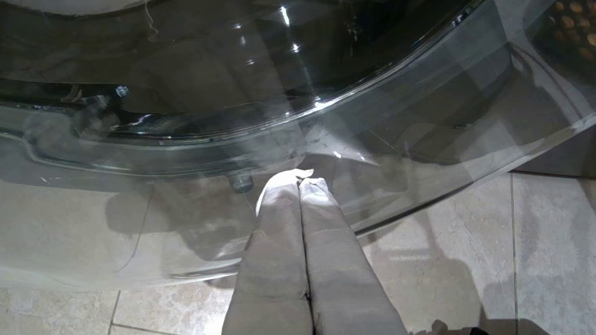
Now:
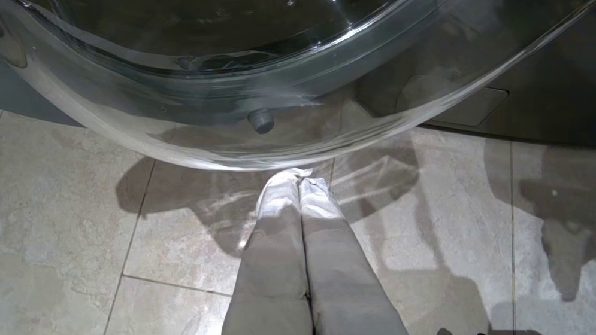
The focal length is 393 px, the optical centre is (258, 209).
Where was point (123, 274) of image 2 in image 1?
[113, 323]
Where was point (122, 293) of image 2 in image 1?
out of view
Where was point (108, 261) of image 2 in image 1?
[97, 309]
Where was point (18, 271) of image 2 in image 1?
[2, 321]
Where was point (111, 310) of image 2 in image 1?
out of view
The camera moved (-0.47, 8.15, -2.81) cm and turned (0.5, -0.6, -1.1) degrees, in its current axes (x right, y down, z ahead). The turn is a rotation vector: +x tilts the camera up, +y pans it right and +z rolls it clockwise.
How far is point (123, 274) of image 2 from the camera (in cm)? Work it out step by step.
Same point in image 1: (113, 323)
Lens distortion: small
Without the rotation = (113, 323) rotated by (-0.5, 0.6, 1.1) degrees = (115, 324)
Disparity in y = 324 - 274 = 50 px
Pixels from centre = 324 - 209 = 115 px
Depth = (focal length · move down - pixels from centre · move ahead) / disparity = (393 · 8.15 - 115 · (-2.81)) / 50 = (3202.95 - (-323.15)) / 50 = 3526.1 / 50 = 70.5 cm
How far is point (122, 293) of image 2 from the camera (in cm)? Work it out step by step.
Same point in image 1: out of view, so can't triangulate
Depth ≈ 69.7 cm
